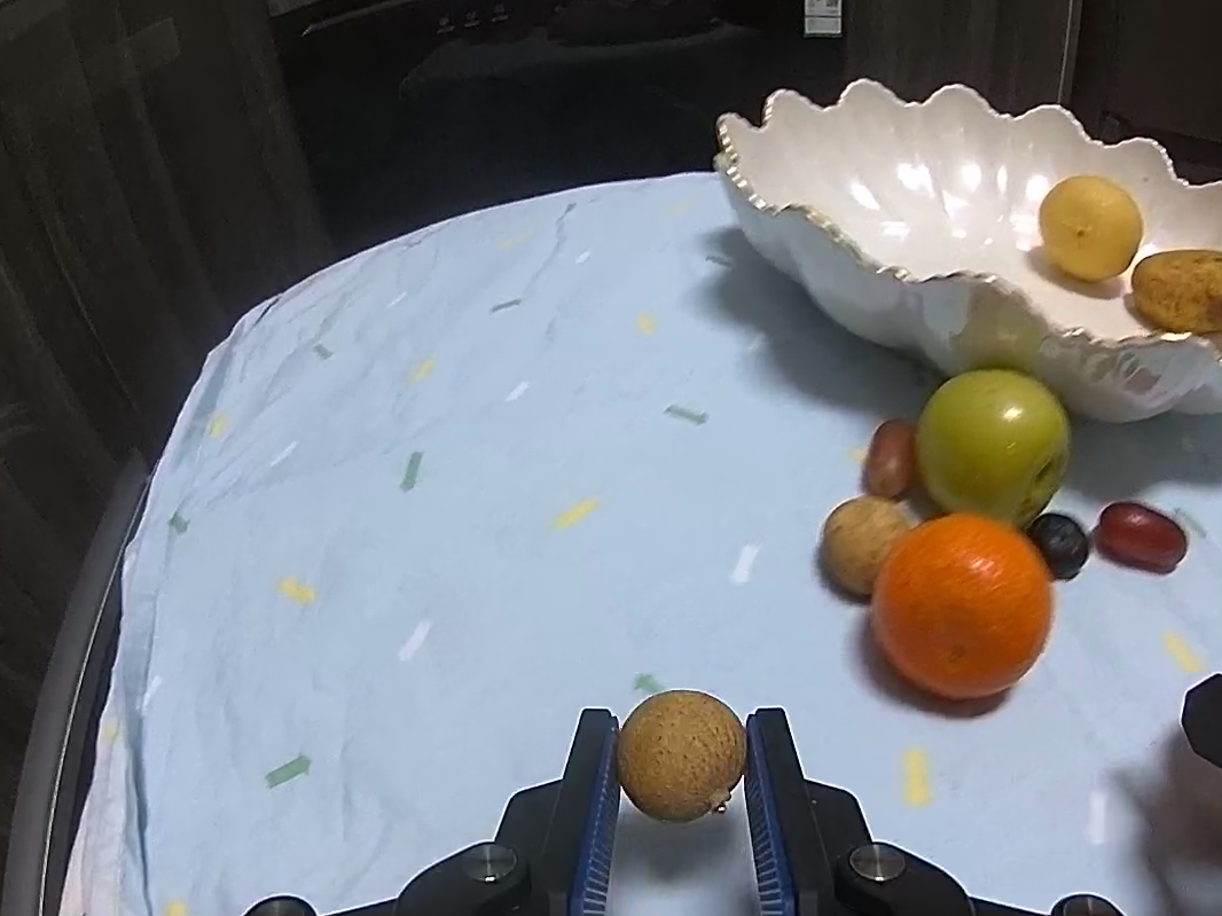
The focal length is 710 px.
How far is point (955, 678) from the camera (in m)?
0.16
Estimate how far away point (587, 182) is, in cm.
69.7
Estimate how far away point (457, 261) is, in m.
0.34
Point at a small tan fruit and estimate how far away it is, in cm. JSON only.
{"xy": [681, 754], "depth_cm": 10.5}
